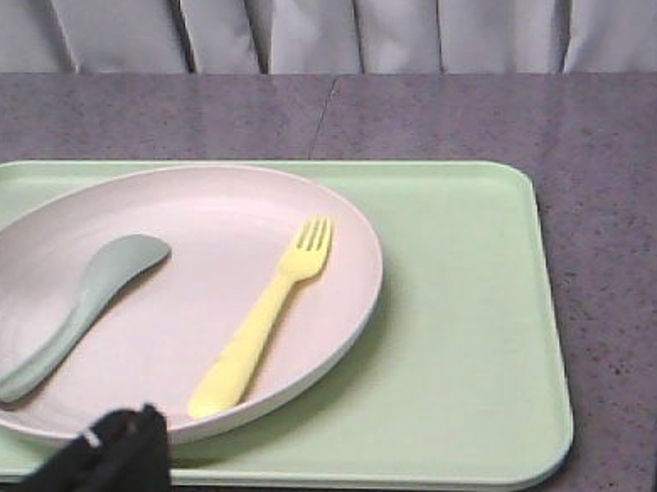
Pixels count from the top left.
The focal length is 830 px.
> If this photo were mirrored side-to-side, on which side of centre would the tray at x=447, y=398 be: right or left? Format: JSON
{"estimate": "left"}
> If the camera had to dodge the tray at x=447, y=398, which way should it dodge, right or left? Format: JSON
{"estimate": "left"}
